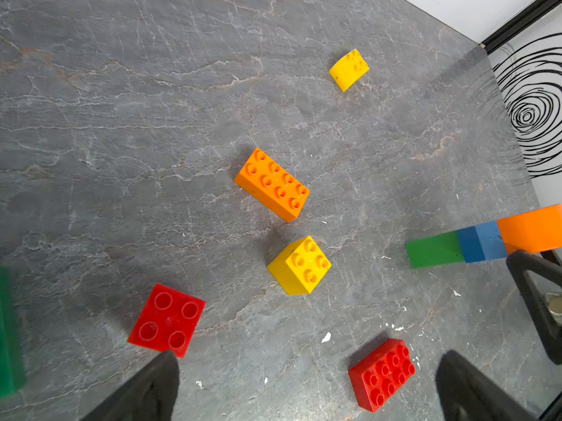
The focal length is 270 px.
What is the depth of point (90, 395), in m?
0.159
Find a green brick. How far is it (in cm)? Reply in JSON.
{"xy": [432, 250], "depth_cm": 30.2}
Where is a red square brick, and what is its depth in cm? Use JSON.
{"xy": [168, 321], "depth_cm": 15.6}
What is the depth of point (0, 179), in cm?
16.4
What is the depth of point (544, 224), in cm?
22.1
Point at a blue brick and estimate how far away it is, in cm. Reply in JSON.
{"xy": [484, 241], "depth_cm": 24.5}
